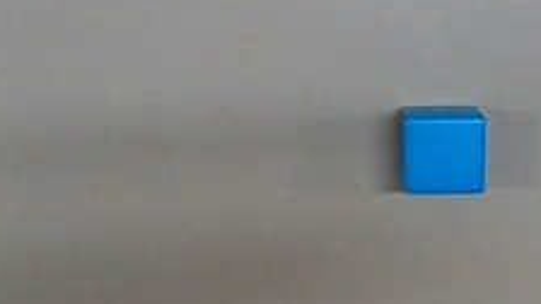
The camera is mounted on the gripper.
[request] Suppose the left side of the image were blacked out. Would the blue block at (440, 136) be hidden?
[reply] no
[request] For a grab at the centre of this view, which way should the robot correct to get the blue block at (440, 136), right or left?
[reply] right
